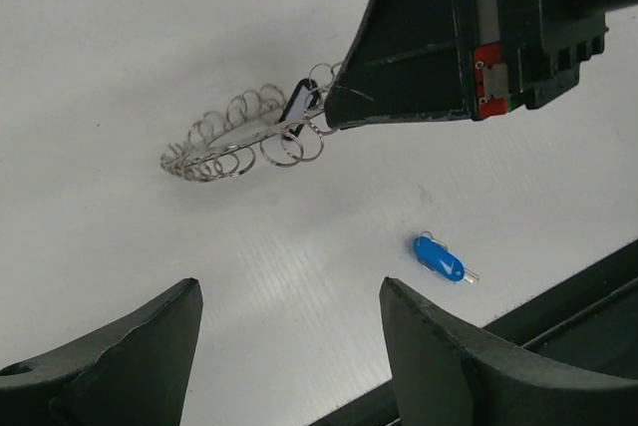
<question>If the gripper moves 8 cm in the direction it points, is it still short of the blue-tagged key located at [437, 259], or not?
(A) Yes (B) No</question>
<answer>A</answer>
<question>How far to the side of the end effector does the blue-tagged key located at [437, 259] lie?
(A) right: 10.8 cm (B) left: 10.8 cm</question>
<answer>A</answer>
